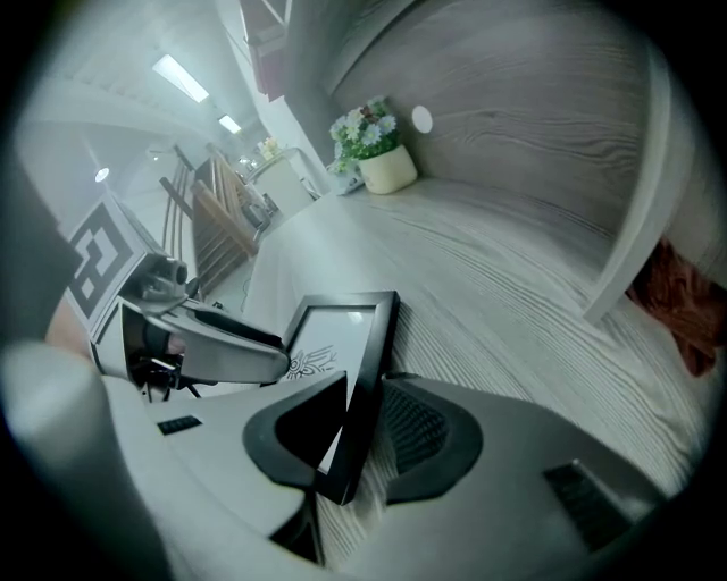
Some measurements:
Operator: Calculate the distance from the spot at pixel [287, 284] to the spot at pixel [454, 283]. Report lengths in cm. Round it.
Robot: 24cm
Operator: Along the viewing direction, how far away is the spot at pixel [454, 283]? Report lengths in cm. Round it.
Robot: 14cm
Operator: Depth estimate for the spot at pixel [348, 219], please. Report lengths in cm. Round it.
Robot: 33cm
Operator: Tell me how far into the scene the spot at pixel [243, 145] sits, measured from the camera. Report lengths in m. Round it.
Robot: 2.76m
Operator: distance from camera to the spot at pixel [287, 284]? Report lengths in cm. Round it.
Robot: 27cm
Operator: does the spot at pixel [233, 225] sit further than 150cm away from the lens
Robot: yes
